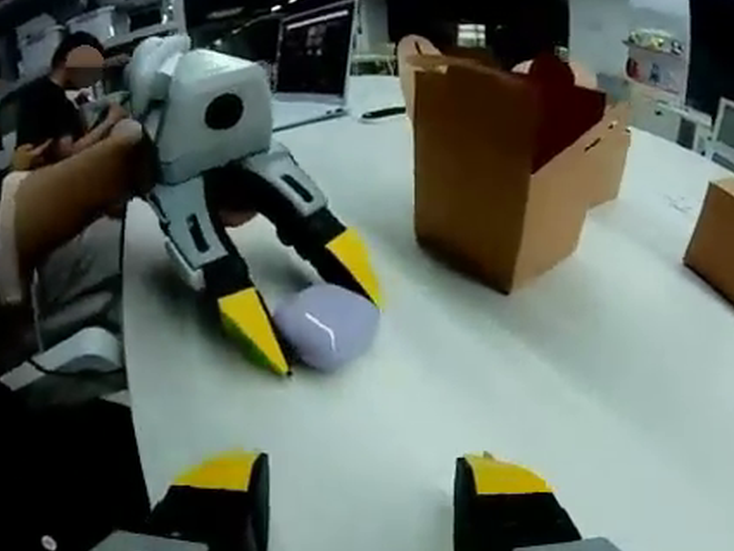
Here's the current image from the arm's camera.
what is distance of the spot at pixel (467,322) to the camera Around 20.7 centimeters.
Could you tell me how far apart the spot at pixel (653,323) and the spot at pixel (164,348) really are? Around 32.1 centimeters.
I want to know how far the spot at pixel (517,420) is from the camera. Around 15.1 centimeters.
